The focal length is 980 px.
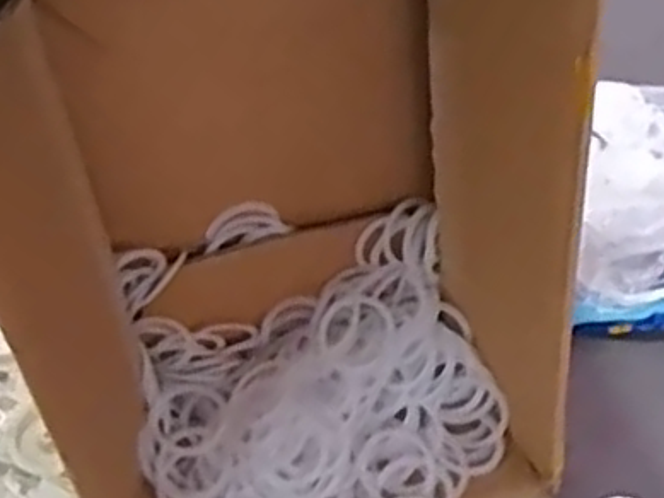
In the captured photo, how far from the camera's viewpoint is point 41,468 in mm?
759

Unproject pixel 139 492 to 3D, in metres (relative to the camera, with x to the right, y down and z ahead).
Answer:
(-0.137, 0.171, 0.702)

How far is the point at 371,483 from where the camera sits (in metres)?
0.734

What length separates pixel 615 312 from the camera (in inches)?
33.00

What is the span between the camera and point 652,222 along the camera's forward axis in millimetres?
858

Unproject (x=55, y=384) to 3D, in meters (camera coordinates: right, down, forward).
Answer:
(-0.158, 0.077, 0.561)

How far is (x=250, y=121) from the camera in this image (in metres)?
0.725

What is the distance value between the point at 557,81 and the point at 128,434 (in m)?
0.396

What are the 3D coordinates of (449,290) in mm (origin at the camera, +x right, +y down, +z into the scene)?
(90, 31, 760)

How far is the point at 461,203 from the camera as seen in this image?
26.69 inches

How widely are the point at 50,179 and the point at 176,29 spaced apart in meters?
0.198

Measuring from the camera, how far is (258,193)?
0.775m

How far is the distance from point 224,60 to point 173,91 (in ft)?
0.152

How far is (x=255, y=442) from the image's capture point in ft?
2.382

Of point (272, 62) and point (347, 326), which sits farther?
point (347, 326)

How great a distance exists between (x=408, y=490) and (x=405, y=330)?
0.117 metres

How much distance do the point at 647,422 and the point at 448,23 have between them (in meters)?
0.384

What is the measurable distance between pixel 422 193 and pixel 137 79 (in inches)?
8.95

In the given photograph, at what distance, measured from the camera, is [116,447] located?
67.7 cm
